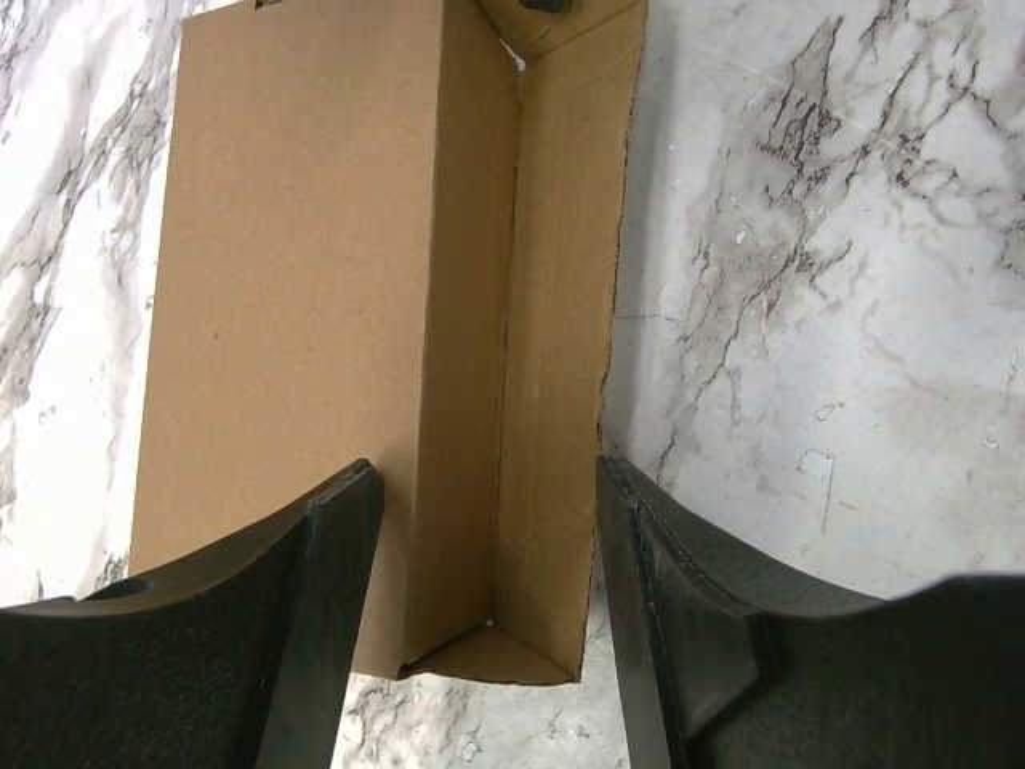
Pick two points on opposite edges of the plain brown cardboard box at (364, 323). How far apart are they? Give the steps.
True size ~ 12.8 cm
Endpoints: (156, 303), (607, 347)
Size in pixels = sqrt((607 - 156)**2 + (347 - 303)**2) = 453 px
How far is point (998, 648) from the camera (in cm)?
3.2
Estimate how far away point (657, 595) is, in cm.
8.9
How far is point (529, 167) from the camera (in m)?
0.183
